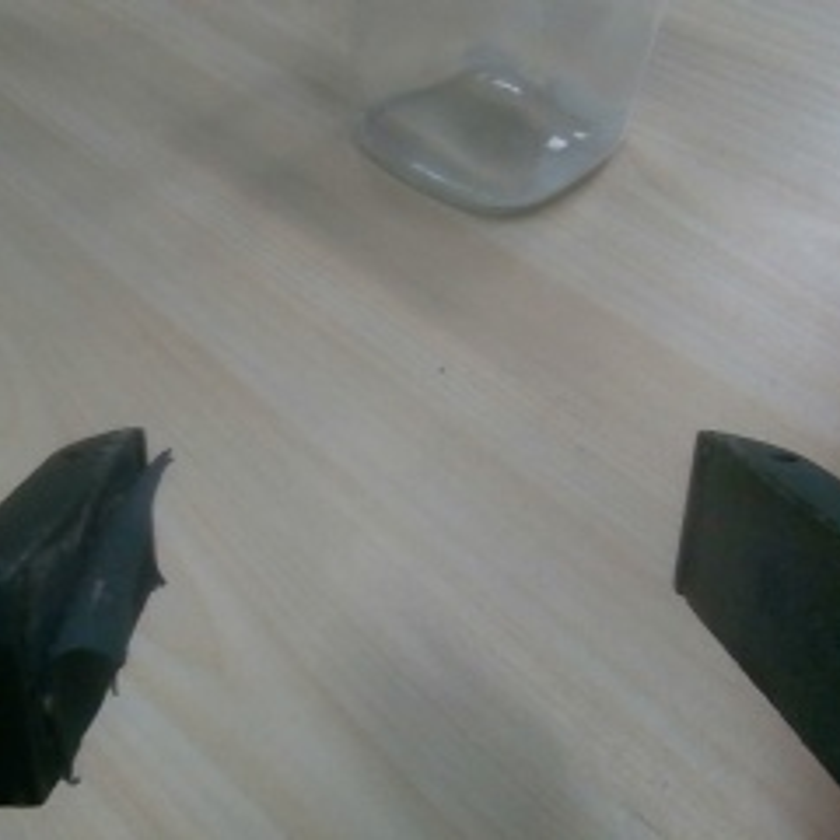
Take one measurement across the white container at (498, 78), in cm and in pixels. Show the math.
True size ≈ 8.6 cm
Edge pixels: (365, 106), (628, 106)
Size in the image = 628 − 365 = 263 px
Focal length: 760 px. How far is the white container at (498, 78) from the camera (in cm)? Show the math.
Depth = focal length × true size / size in the image = 760 × 8.6 / 263 = 24.9 cm
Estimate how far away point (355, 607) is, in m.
0.151
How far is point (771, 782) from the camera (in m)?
0.131
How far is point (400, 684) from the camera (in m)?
0.142
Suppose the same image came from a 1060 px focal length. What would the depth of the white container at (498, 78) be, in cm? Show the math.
Depth = focal length × true size / size in the image = 1060 × 8.6 / 263 = 34.7 cm
